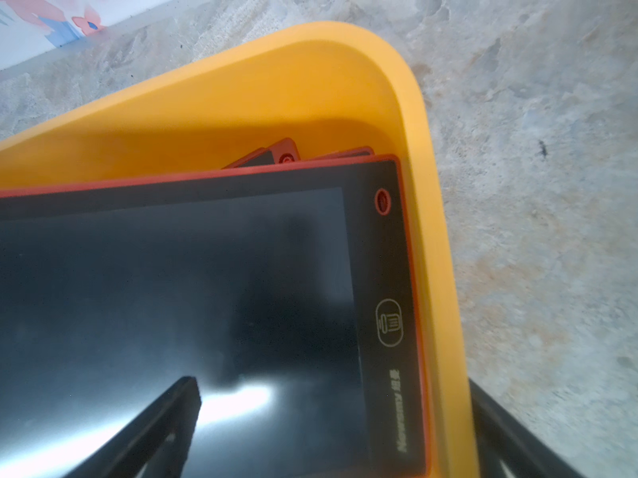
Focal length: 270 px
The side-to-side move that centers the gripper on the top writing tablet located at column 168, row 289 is 6 cm to the left.
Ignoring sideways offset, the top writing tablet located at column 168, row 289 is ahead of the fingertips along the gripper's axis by 2 cm.
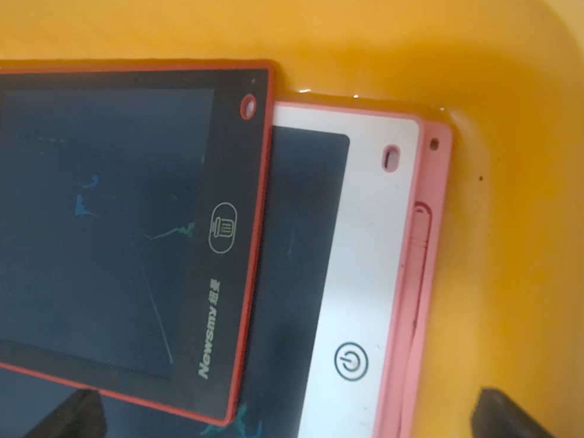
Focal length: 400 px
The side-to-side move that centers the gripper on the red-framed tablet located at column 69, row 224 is 11 cm to the left.
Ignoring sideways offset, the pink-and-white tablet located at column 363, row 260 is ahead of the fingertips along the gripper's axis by 6 cm.
